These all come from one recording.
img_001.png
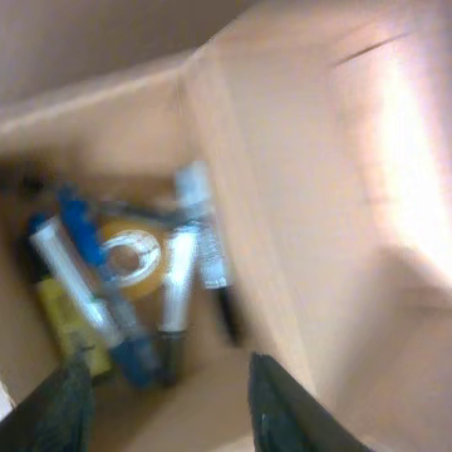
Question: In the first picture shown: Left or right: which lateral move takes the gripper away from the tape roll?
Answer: right

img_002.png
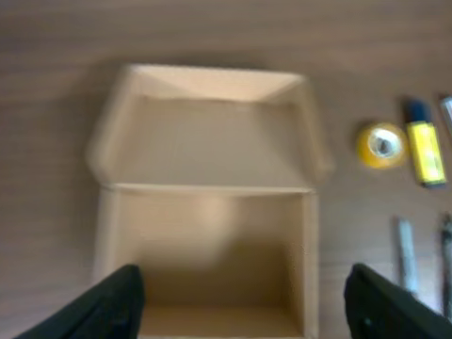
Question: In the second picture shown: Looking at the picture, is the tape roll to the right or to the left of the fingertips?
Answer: right

